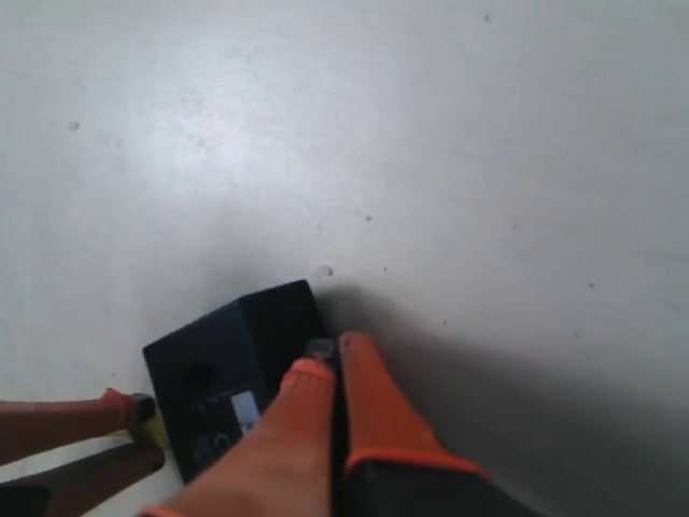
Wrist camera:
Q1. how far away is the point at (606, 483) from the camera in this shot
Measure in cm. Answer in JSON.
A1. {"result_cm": 11.0}

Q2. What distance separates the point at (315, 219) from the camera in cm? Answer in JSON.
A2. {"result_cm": 14.5}

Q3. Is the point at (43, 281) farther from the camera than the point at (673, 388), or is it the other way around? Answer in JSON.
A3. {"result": "point at (43, 281)"}

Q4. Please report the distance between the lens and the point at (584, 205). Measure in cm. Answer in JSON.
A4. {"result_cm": 10.8}

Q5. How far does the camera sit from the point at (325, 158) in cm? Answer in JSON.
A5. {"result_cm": 14.2}

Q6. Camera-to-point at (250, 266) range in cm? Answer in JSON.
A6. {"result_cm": 16.0}

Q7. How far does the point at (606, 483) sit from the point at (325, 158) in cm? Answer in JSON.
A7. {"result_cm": 9.8}

